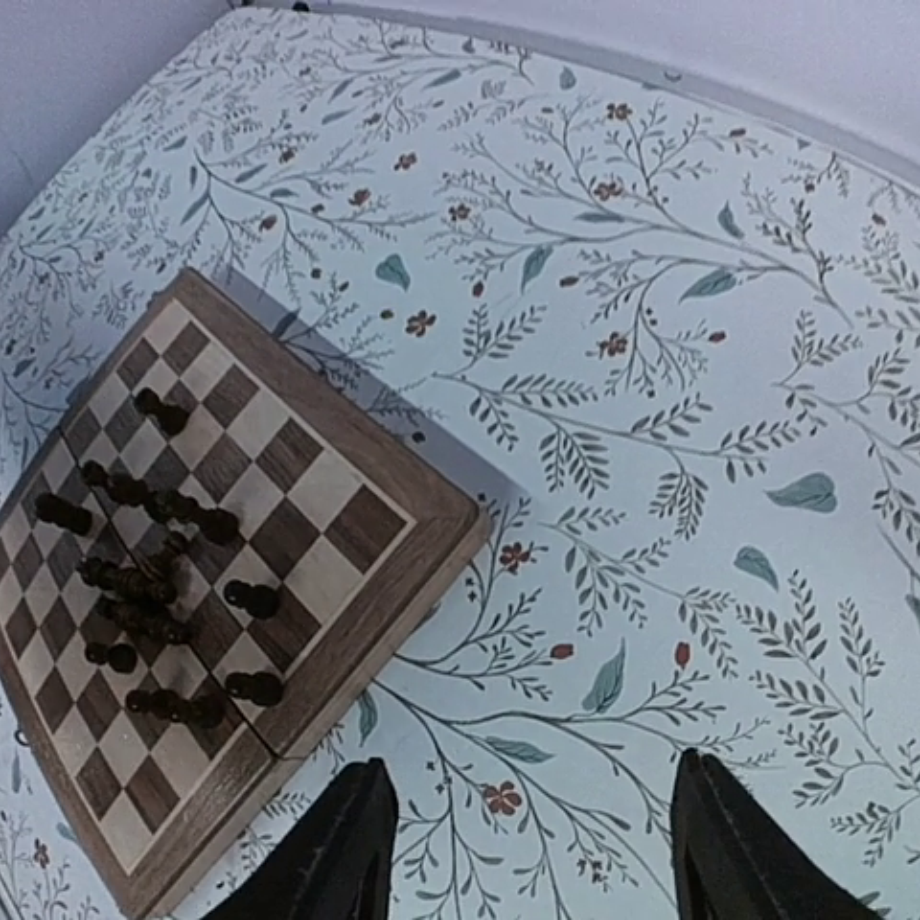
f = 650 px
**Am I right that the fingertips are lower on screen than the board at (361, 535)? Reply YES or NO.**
YES

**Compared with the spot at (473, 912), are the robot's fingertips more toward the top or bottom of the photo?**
top

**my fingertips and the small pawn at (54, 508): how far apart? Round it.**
34 centimetres

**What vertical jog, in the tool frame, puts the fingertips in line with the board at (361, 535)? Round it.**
6 centimetres down

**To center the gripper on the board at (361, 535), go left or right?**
left

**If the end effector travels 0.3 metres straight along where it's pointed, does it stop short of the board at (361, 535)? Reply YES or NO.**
NO

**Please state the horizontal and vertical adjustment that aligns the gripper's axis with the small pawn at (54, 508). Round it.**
26 centimetres left; 7 centimetres down

